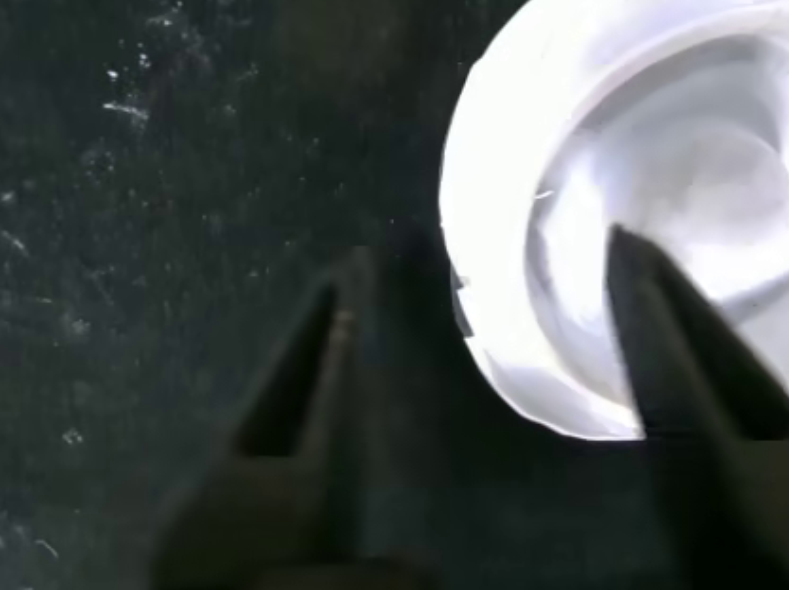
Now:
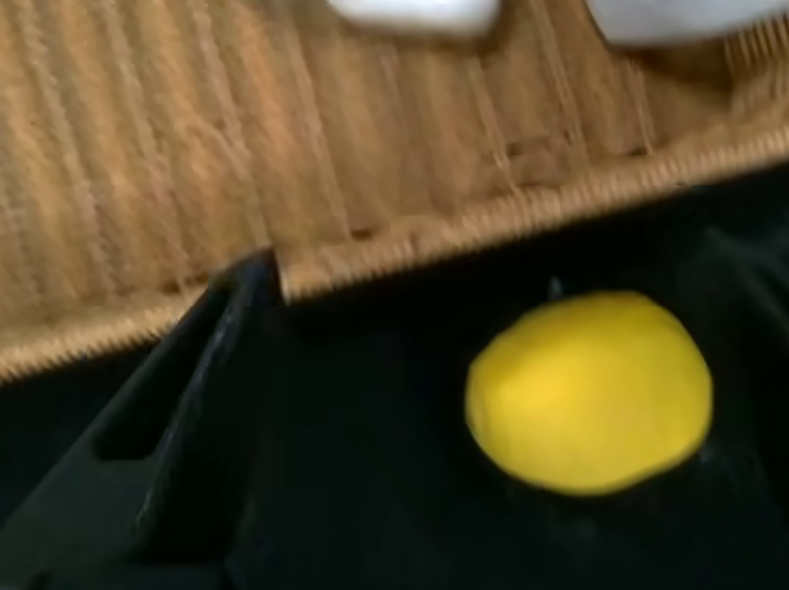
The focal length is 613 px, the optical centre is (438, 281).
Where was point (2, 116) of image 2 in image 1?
out of view
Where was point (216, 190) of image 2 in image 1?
out of view
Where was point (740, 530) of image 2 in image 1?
out of view
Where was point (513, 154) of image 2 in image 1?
out of view
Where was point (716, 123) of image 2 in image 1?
out of view
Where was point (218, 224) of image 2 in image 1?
out of view
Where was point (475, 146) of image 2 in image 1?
out of view
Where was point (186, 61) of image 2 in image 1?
out of view
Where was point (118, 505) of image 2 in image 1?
on the gripper
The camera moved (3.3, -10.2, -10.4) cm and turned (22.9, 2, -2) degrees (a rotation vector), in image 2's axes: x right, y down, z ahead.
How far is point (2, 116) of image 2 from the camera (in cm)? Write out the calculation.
In image 1: out of view, so can't triangulate
Depth by eye ≈ 21.2 cm
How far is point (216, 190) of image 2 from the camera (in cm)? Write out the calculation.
In image 1: out of view, so can't triangulate
Depth by eye ≈ 21.9 cm
